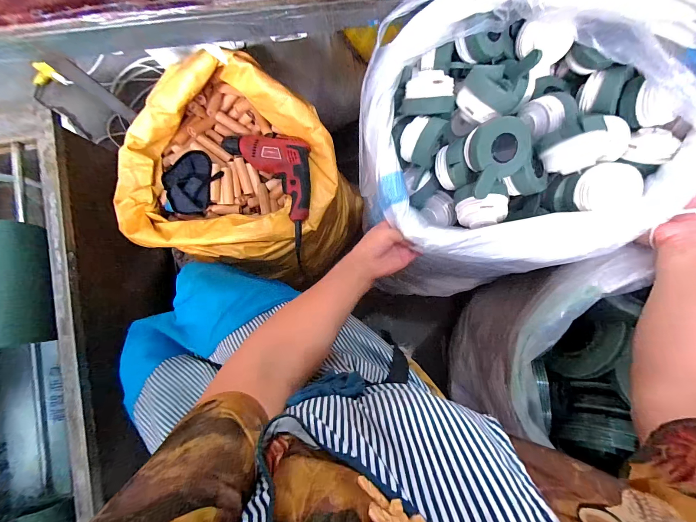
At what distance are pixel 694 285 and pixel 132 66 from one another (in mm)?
1615

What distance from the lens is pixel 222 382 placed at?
29.1 cm

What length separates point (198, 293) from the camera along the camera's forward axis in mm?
483

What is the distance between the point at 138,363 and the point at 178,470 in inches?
17.53

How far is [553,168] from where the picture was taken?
39.4cm

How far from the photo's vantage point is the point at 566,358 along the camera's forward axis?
0.431 metres

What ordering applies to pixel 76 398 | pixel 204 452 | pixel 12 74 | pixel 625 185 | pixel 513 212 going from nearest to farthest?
pixel 204 452, pixel 625 185, pixel 513 212, pixel 76 398, pixel 12 74

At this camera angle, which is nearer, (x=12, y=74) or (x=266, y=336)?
(x=266, y=336)

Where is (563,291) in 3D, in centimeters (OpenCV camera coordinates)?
(30.0, 4.3, 40.9)

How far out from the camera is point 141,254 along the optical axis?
79.5 cm

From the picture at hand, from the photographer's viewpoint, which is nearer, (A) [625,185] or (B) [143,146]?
(A) [625,185]

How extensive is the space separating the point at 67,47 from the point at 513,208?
54.75 inches

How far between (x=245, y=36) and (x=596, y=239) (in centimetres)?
60.1

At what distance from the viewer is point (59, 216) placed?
56.8 centimetres

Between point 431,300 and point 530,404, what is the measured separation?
679 mm

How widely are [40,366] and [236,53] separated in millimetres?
800

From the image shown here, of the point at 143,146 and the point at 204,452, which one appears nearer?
the point at 204,452

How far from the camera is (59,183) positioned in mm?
564

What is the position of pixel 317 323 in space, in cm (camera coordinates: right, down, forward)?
(-3.7, 7.8, 36.4)

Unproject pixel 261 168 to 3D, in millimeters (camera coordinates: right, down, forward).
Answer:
(-193, -205, 651)

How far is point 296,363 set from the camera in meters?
0.328

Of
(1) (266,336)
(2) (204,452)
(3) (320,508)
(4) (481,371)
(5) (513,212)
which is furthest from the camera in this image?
(4) (481,371)

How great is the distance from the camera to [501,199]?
1.331 ft
